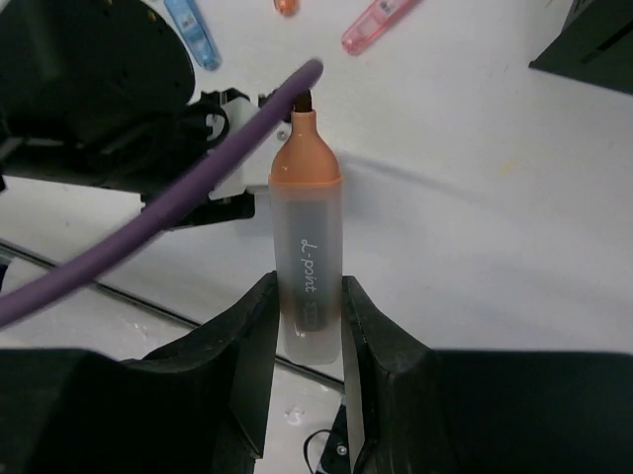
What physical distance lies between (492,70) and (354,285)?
0.313 metres

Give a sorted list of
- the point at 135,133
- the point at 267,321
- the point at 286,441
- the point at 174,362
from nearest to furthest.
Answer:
1. the point at 174,362
2. the point at 267,321
3. the point at 135,133
4. the point at 286,441

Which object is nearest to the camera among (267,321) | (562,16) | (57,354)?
(57,354)

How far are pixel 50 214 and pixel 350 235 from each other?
0.341m

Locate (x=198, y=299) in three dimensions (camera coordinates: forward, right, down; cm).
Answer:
(41.3, -13.5, 7.0)

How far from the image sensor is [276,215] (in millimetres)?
124

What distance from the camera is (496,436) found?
30mm

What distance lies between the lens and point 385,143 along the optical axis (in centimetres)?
37.2

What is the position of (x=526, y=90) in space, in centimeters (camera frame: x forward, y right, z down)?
(34.9, 18.3, -13.1)

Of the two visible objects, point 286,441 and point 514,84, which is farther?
point 286,441

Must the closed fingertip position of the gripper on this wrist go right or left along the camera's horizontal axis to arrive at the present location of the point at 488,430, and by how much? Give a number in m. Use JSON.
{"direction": "right", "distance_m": 0.019}

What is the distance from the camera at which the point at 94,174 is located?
21.4 centimetres

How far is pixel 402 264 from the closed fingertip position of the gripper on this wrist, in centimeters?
24.1

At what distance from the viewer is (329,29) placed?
0.373 metres

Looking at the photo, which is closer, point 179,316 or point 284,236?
point 284,236

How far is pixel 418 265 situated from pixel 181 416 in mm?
339

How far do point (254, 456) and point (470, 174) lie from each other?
0.326 metres

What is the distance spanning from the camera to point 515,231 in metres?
0.358

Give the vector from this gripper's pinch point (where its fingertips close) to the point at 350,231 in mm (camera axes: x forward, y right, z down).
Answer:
(233, 31, -22)

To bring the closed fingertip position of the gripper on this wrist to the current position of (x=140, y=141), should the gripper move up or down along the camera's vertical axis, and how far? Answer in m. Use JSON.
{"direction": "up", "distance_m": 0.067}

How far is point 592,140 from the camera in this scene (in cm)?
34.3

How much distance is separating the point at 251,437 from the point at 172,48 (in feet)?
0.558

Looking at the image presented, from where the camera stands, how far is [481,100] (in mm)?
356

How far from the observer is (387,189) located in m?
0.374

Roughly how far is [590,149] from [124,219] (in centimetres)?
46.8

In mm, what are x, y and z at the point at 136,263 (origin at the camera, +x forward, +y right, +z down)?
(421, -205, 32)

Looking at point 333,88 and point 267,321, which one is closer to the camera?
point 267,321
